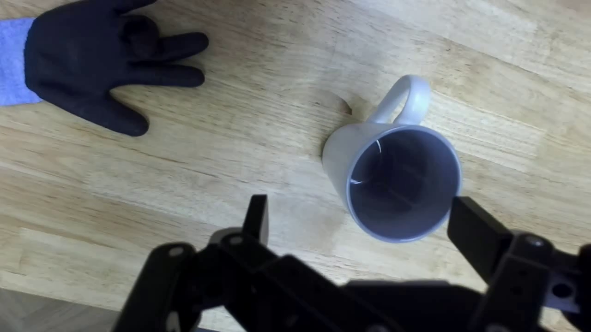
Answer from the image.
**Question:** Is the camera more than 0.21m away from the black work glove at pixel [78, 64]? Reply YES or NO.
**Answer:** YES.

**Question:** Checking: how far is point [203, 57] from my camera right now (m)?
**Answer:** 0.322

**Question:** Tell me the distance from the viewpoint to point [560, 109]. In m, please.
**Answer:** 0.374

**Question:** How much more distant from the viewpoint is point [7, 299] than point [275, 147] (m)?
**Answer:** 0.691

